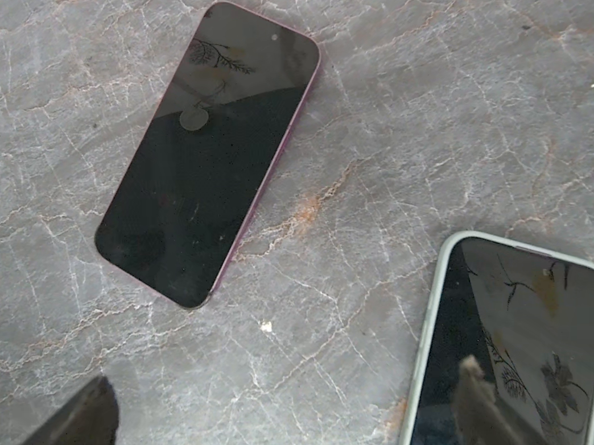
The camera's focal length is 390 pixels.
**If a robot used the pale-edged phone at (548, 314)'s position as its estimate of where the pink-edged phone at (208, 155) is, which way would that estimate be off in the image, right or left?**
Right.

**Would denying that the pale-edged phone at (548, 314) is to the right of the pink-edged phone at (208, 155) be a mistake?**
Yes.

